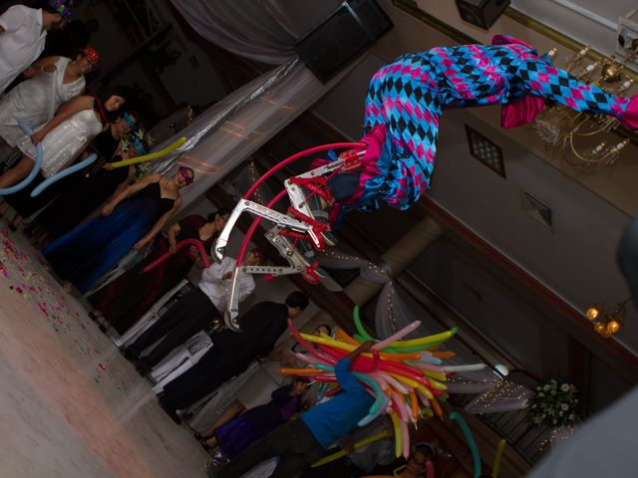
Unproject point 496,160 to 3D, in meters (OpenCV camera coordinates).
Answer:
(1.08, -0.48, 4.50)

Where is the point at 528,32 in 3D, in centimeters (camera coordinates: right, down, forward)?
(98, -97, 346)

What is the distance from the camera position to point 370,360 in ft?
11.1

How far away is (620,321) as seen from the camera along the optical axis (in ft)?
12.8

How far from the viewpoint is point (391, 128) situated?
2.81 metres

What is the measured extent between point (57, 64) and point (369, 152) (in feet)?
7.31

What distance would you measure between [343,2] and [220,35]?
86 cm

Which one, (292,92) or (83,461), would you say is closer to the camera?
(83,461)

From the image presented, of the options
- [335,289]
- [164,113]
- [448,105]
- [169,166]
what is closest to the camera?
[448,105]

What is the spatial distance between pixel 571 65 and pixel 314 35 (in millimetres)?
1727

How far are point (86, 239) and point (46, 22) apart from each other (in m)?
1.23

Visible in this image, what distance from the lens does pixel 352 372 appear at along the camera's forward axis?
11.2 feet

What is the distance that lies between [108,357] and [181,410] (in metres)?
0.69

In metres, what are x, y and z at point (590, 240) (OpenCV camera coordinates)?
(1.52, 0.01, 4.13)

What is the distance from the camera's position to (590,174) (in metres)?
3.69

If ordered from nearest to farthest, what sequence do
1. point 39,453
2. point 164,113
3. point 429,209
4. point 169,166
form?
point 39,453, point 169,166, point 429,209, point 164,113

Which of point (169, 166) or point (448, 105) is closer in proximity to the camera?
point (448, 105)

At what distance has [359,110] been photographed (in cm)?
573

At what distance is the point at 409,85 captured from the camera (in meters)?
2.84

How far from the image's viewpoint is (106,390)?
4.05 metres

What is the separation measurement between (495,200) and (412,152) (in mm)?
2193

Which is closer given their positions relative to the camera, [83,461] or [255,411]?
[83,461]

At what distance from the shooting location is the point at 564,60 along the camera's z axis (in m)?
3.35
